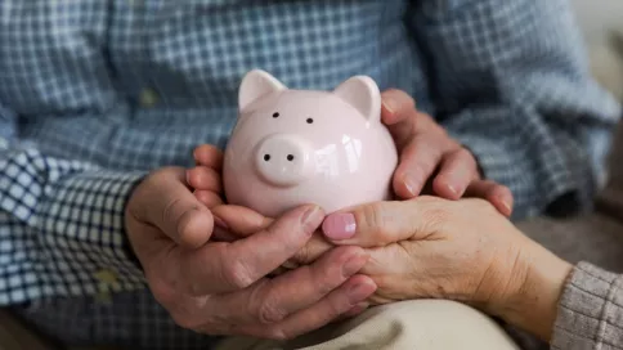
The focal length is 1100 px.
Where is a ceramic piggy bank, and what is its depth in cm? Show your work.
Position in the image: (308, 147)
Endpoints: (225, 151), (393, 143)
Size in the image = √((393 - 225)² + (151 - 143)²) = 168 px
Physical size ≈ 10.0 cm
Depth = focal length × physical size / size in the image = 1100 × 10.0 / 168 = 65.5 cm
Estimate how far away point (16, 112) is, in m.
0.952
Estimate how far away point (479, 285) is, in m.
0.709
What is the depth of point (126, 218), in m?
0.772
